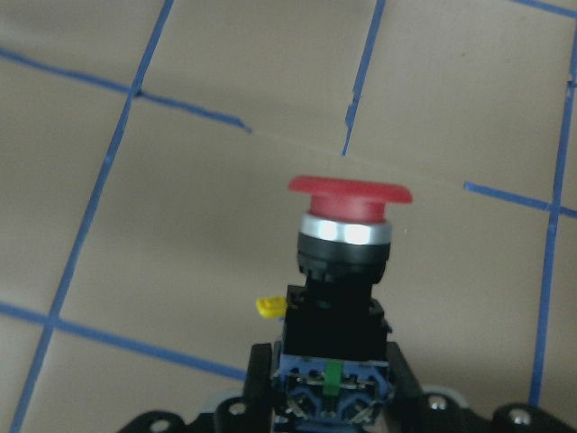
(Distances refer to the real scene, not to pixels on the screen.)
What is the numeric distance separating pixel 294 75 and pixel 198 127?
0.403ft

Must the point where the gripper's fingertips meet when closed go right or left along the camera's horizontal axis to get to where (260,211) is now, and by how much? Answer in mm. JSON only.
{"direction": "left", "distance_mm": 45}

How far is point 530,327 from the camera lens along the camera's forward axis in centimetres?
42.3

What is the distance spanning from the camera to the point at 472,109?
47.1 cm

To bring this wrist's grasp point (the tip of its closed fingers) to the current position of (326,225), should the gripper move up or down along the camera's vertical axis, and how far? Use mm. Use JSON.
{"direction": "up", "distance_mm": 56}

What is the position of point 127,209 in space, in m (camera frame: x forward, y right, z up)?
(0.436, -0.170, 0.009)

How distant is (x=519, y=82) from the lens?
0.480 m

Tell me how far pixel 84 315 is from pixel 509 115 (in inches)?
19.76

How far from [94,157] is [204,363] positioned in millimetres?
244

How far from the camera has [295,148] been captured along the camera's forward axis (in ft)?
1.494

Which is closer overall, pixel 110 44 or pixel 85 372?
pixel 85 372

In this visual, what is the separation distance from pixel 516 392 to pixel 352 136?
0.307 meters

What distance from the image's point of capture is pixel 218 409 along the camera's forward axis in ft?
0.365

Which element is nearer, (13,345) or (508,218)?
(13,345)

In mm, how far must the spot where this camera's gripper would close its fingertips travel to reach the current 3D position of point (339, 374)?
40

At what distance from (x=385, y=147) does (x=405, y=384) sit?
364 millimetres

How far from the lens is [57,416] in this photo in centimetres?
39.3

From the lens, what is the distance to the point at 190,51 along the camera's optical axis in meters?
0.475

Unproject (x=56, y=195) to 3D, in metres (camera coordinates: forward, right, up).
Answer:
(0.437, -0.245, 0.024)

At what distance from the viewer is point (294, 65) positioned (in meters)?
0.475

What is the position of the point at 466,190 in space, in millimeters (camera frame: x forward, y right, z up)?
(451, 189, 30)

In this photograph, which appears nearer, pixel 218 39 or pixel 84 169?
pixel 84 169

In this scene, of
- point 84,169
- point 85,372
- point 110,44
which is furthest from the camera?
point 110,44

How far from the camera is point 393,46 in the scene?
48.4cm

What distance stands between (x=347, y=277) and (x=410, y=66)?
1.389 feet

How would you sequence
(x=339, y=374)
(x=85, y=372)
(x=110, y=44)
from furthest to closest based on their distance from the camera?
(x=110, y=44) → (x=85, y=372) → (x=339, y=374)

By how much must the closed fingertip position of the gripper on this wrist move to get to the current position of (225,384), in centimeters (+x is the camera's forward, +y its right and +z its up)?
(24.3, -7.5, -10.3)
